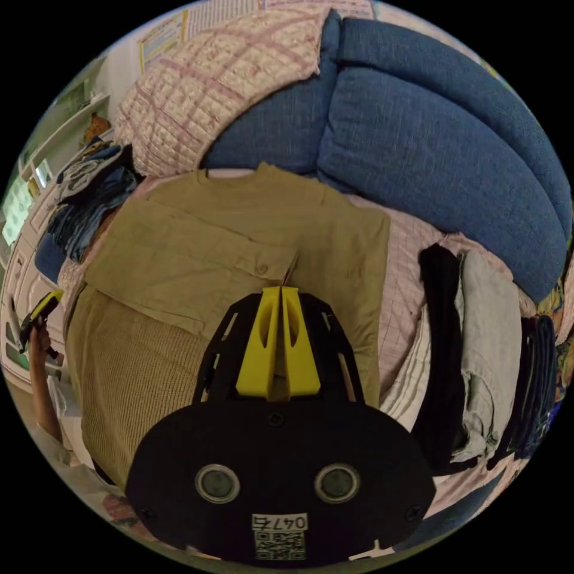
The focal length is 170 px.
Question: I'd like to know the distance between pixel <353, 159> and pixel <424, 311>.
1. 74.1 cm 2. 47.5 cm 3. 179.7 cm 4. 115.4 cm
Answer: 2

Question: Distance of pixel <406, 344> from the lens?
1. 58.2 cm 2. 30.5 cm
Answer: 2

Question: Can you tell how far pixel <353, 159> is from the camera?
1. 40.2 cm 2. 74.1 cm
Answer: 1

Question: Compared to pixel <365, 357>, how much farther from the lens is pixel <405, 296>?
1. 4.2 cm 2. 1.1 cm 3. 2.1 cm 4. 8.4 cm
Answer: 4

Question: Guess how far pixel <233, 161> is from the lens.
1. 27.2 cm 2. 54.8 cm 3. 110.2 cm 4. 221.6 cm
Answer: 2

